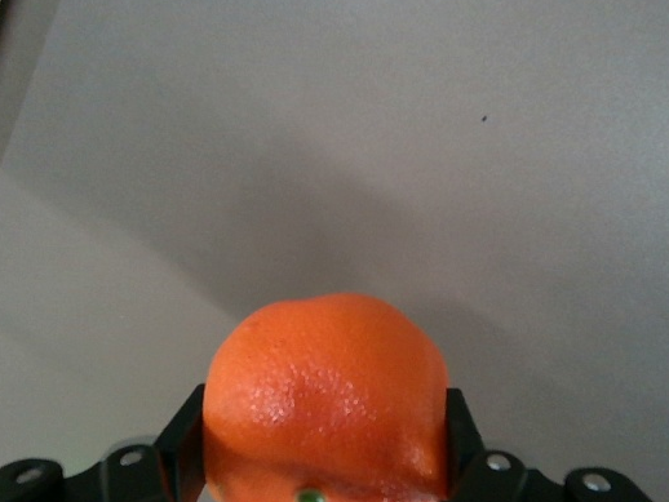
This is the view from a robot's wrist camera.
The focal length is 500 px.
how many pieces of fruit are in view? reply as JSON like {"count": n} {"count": 1}
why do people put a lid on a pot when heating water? The lid traps heat and steam, so the water boils sooner.
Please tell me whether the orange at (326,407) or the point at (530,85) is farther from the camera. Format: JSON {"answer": "point at (530,85)"}
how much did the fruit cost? Can't tell from a photo.
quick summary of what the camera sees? An orange citrus fruit sits between two black gripper fingers, above a plain grey surface with soft shadows.
